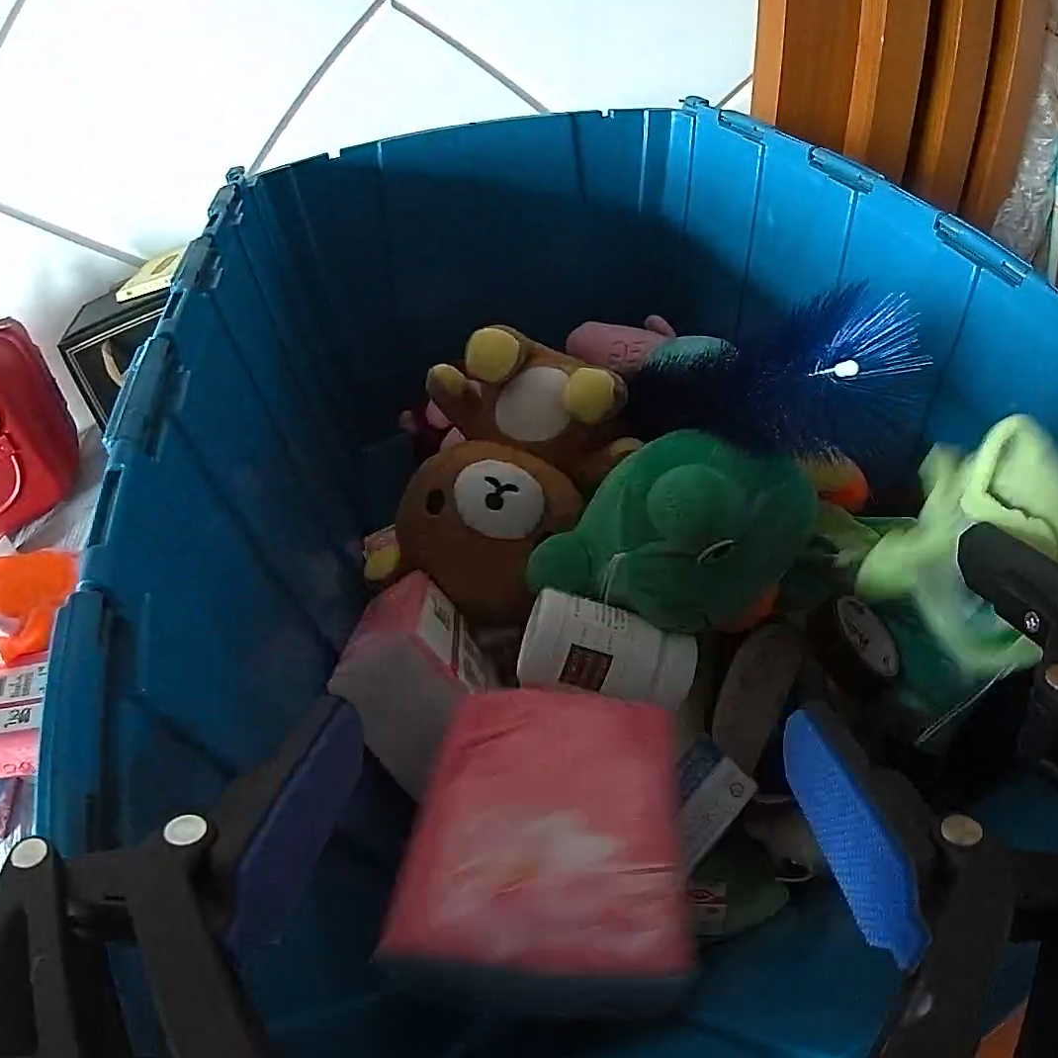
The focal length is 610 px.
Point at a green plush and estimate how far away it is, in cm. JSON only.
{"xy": [687, 538], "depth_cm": 23.4}
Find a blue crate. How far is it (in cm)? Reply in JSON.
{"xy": [253, 445], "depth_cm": 24.2}
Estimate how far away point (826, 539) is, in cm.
30.2
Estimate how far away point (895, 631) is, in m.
0.26
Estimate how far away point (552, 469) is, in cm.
34.4
